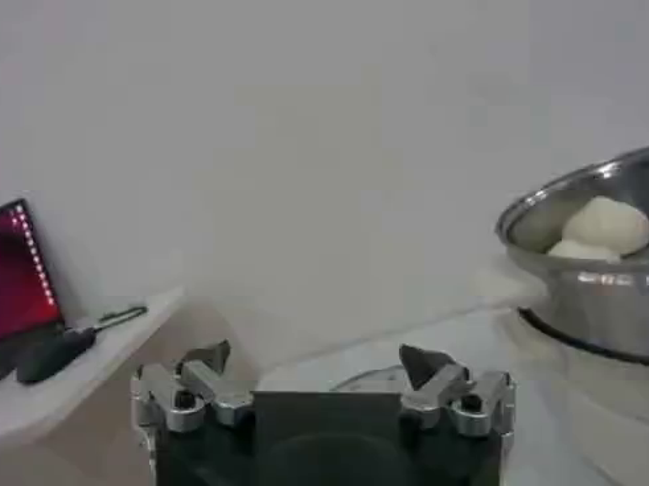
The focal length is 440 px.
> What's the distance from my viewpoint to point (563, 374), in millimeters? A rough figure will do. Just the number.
367
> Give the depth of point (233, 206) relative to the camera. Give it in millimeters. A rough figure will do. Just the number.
739
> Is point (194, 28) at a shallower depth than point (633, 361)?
nope
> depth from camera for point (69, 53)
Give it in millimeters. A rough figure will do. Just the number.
696
